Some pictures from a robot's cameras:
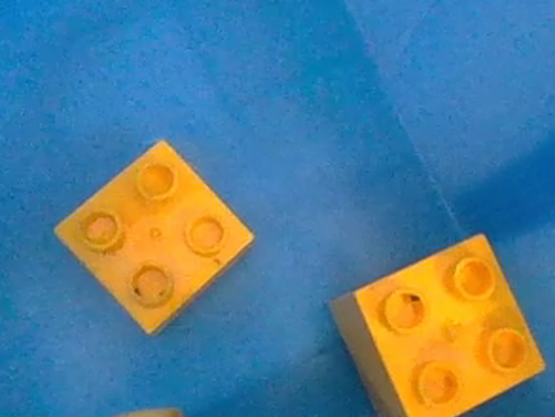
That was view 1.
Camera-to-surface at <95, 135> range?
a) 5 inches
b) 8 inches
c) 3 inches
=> b)
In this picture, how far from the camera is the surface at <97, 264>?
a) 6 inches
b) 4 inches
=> a)
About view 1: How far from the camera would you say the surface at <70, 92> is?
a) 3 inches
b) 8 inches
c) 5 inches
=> b)
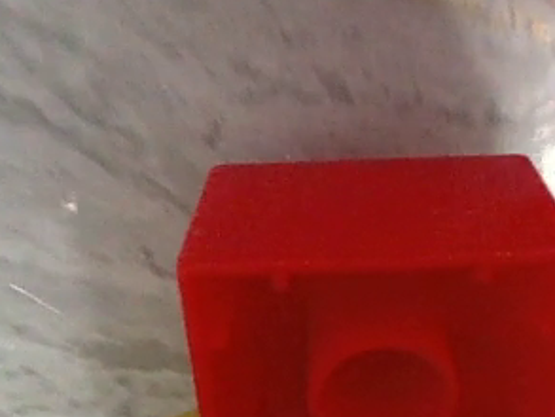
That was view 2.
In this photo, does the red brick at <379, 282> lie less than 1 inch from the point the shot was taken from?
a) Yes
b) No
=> b)
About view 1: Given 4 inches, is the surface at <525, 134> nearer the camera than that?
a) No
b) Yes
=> a)
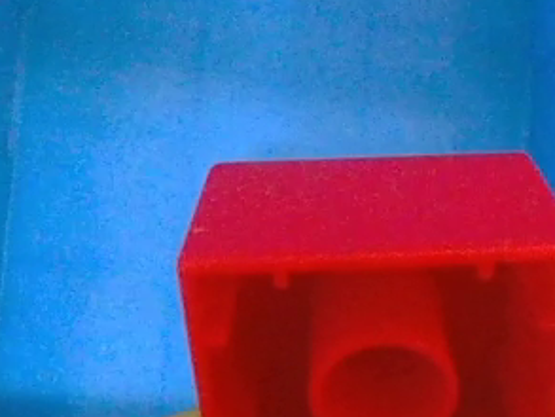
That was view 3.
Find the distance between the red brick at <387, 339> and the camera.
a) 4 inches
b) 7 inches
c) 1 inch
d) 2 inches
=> d)
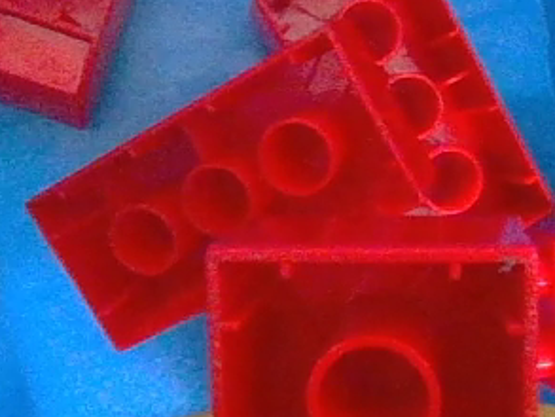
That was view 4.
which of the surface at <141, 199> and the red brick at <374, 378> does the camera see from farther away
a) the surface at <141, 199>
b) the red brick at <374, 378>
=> a)
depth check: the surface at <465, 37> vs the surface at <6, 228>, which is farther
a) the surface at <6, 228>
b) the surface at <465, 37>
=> a)
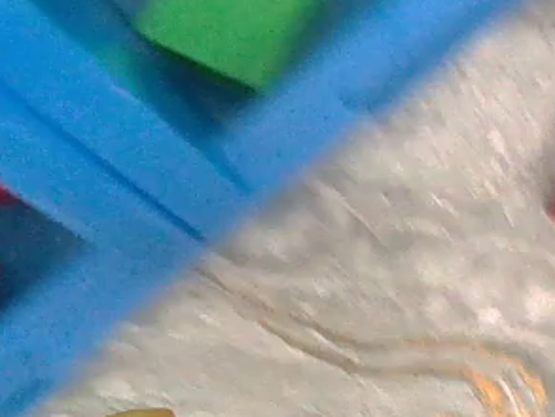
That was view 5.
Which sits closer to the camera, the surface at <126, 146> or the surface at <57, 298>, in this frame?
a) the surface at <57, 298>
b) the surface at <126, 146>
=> b)
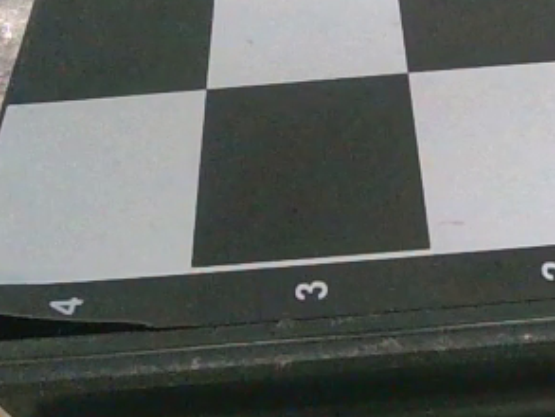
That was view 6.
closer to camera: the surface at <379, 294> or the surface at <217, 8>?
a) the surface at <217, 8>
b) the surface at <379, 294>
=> b)
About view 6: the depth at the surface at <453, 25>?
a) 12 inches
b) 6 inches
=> b)
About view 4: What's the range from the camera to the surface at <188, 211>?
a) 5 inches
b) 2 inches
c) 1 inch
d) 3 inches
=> a)
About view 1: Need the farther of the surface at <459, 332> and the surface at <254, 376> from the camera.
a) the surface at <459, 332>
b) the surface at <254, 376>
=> b)
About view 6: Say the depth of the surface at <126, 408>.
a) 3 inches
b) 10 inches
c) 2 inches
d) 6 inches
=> d)
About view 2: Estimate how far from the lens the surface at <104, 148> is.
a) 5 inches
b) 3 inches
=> b)
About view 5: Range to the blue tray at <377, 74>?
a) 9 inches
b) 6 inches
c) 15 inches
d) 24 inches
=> b)
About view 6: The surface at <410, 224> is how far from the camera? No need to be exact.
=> 5 inches.
